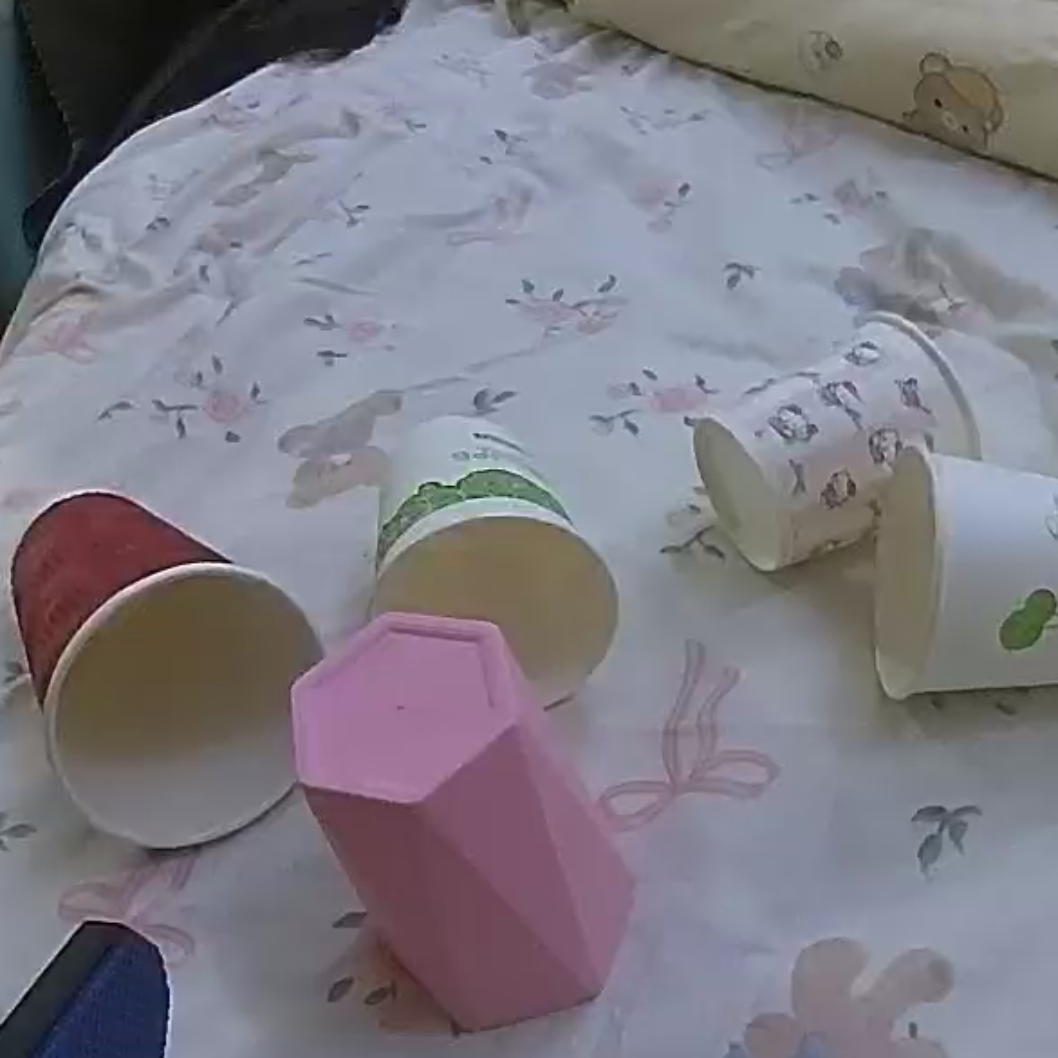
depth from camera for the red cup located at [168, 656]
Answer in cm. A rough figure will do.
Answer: The camera sees the red cup located at [168, 656] at a depth of 29 cm.
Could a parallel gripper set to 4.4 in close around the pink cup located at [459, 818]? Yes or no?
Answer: yes
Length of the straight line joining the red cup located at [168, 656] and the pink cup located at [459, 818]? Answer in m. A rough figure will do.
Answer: In the real scene, the red cup located at [168, 656] and the pink cup located at [459, 818] are separated by 0.12 m, point to point.
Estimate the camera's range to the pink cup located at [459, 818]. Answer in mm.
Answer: Looking through the camera, the pink cup located at [459, 818] is about 213 mm away.
